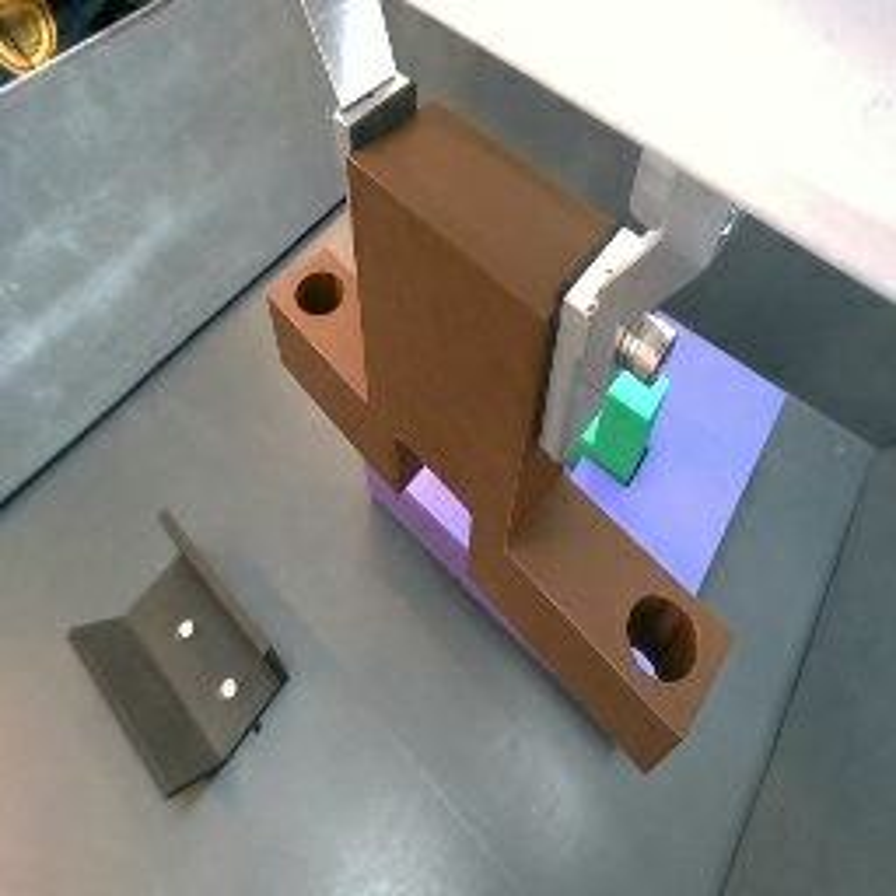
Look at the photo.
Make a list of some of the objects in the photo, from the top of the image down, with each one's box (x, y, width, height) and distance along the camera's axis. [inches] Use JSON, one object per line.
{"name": "purple block", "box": [368, 326, 416, 280], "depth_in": 15.8}
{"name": "green plastic block", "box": [570, 371, 98, 112], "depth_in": 14.3}
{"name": "black metal bracket", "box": [70, 511, 217, 287], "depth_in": 14.9}

